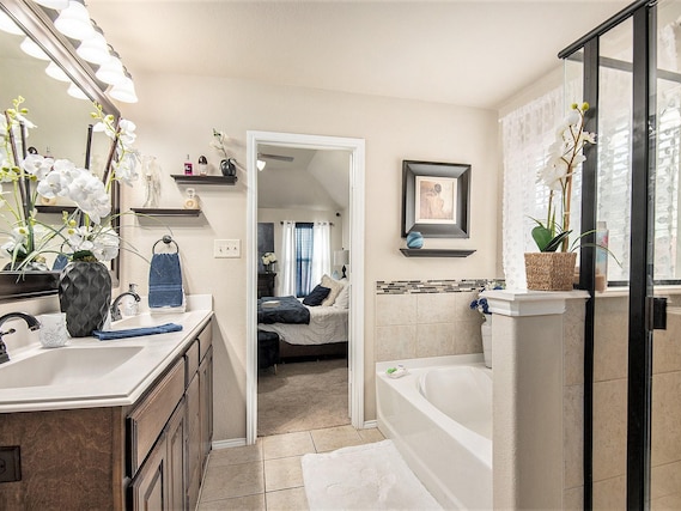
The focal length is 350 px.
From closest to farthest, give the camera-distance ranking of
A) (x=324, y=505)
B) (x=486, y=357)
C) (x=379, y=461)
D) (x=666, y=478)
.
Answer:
(x=666, y=478) → (x=324, y=505) → (x=379, y=461) → (x=486, y=357)

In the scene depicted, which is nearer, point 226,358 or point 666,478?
point 666,478

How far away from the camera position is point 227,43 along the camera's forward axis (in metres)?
1.99

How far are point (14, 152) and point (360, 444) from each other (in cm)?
232

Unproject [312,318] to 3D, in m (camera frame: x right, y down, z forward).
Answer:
(-0.32, 0.75, 4.11)

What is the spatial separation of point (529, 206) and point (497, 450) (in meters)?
1.74

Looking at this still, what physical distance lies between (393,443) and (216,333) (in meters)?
1.38

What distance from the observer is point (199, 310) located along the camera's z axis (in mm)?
2272

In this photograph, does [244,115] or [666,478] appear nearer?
[666,478]

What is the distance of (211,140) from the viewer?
234cm

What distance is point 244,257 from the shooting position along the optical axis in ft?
7.78

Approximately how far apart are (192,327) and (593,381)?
166 cm

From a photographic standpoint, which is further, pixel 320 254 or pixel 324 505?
pixel 320 254

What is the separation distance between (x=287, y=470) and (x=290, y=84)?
2.49 m

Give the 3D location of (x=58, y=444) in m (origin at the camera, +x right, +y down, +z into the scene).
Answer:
(-0.62, 0.41, 0.78)

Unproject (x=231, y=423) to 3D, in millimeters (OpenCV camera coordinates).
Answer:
(-736, 1136, 2370)

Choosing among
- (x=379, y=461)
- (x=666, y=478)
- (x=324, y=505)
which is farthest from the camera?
(x=379, y=461)

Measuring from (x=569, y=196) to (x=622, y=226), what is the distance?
0.63ft

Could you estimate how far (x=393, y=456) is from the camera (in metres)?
2.14

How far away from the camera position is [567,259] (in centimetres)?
121

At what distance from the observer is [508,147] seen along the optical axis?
102 inches

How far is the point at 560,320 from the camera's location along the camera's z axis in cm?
120

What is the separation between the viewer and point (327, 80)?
236 cm
